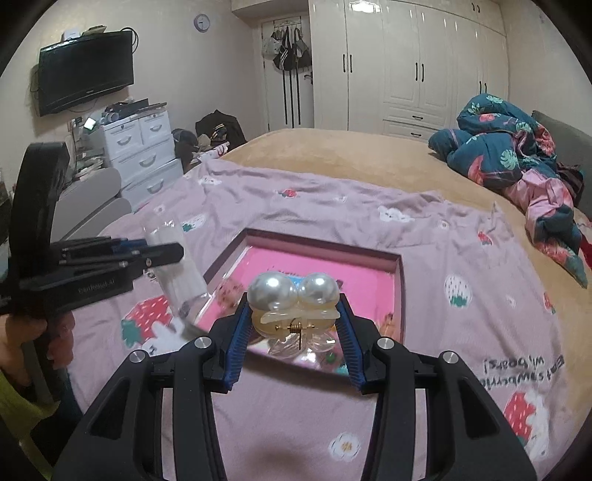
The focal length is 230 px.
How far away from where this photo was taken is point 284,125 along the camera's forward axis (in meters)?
3.078

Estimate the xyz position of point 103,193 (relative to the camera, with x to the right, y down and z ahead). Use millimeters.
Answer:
(-1048, -275, 896)

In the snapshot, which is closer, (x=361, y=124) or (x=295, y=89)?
(x=361, y=124)

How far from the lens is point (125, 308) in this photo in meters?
0.315

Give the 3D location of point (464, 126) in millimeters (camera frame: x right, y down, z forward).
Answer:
(959, -654, 874)

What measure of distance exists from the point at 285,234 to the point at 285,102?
123.61 inches

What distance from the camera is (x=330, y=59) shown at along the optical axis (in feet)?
6.097

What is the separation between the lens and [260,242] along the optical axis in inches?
17.65

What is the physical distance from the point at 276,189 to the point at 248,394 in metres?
0.526

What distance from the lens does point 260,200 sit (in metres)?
0.579

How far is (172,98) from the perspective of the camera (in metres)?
1.576

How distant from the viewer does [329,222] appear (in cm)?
49.1

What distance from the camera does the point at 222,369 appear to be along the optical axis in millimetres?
66

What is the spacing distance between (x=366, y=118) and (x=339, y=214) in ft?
7.344

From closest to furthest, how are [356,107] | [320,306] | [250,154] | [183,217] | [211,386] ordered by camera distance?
[211,386], [320,306], [183,217], [250,154], [356,107]

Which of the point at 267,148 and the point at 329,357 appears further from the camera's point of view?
the point at 267,148

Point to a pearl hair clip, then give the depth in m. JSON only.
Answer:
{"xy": [292, 307], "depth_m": 0.098}

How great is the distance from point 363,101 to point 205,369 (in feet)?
8.812
